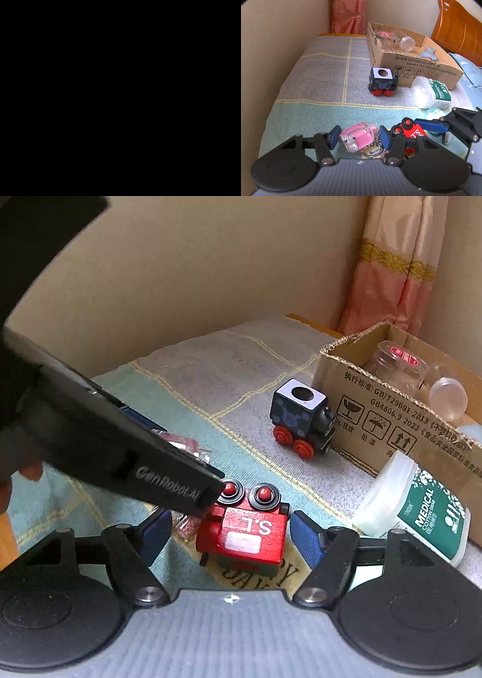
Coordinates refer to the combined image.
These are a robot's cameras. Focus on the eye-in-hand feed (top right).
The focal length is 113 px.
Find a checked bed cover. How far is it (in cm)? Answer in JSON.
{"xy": [319, 78], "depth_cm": 22.0}
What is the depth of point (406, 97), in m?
0.220
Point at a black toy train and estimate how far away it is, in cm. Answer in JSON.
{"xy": [383, 82], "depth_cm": 18.0}
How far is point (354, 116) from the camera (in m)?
0.181
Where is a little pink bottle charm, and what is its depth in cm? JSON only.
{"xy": [357, 138], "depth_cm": 13.3}
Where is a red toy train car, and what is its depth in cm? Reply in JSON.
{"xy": [414, 132], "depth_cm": 13.7}
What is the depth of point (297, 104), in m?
0.177
